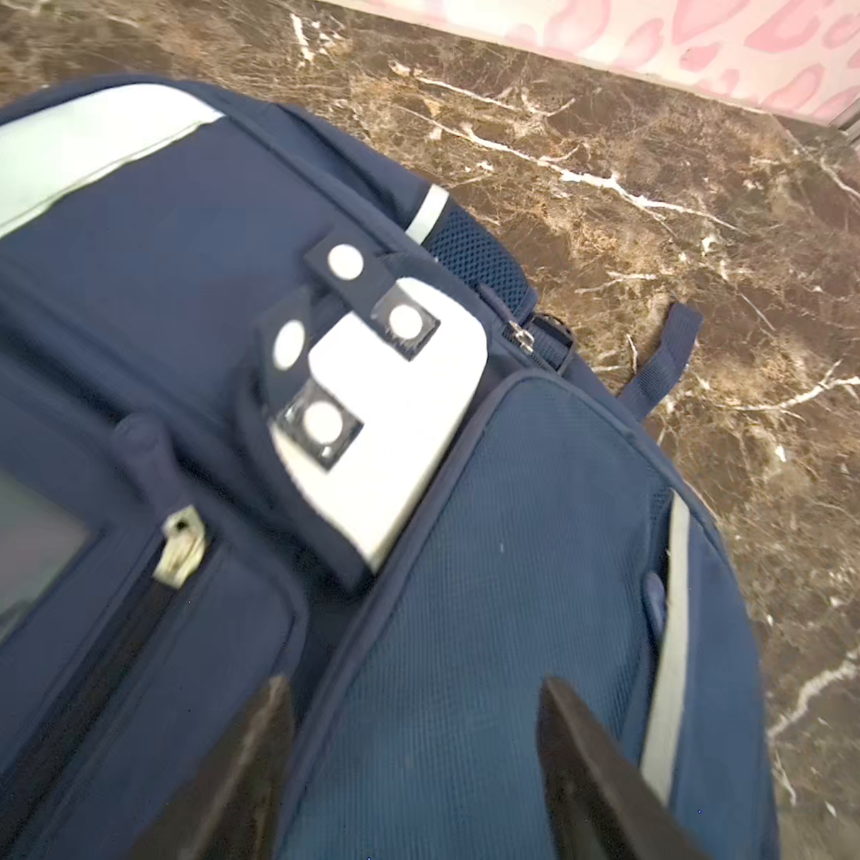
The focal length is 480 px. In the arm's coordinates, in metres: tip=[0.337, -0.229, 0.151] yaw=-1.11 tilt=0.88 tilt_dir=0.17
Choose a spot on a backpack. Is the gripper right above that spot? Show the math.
Backpack: at (178, 422)
Going straight down, the gripper lands at: (311, 654)
Error right in the picture ≈ -0.059 m
Error up in the picture ≈ 0.068 m
Picture right, in the arm's axes = (cos(yaw), sin(yaw)) = (cos(-1.11), sin(-1.11)) = (0.445, -0.896)
Picture up, in the arm's axes = (-sin(yaw), cos(yaw)) = (0.896, 0.445)
Move = error right * picture right + error up * picture up = -0.059 * (0.445, -0.896) + 0.068 * (0.896, 0.445) = (0.035, 0.083) m
Goal = tip + move = (0.337, -0.229) + (0.035, 0.083) = (0.372, -0.146) m
Length of the move = sqrt(0.035^2 + 0.083^2) = 0.090 m
Lined up (within 0.02 m)? 0.090 >= 0.02, so no
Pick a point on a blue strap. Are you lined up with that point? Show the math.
Blue strap: at (646, 389)
Going straight down, the gripper lands at: (311, 654)
Error right in the picture ≈ 0.216 m
Error up in the picture ≈ 0.154 m
Picture right, in the arm's axes = (cos(yaw), sin(yaw)) = (cos(-1.11), sin(-1.11)) = (0.445, -0.896)
Picture up, in the arm's axes = (-sin(yaw), cos(yaw)) = (0.896, 0.445)
Move = error right * picture right + error up * picture up = 0.216 * (0.445, -0.896) + 0.154 * (0.896, 0.445) = (0.234, -0.125) m
Goal = tip + move = (0.337, -0.229) + (0.234, -0.125) = (0.571, -0.354) m
Length of the move = sqrt(0.234^2 + (-0.125)^2) = 0.265 m
Lined up (within 0.02 m)? 0.265 >= 0.02, so no
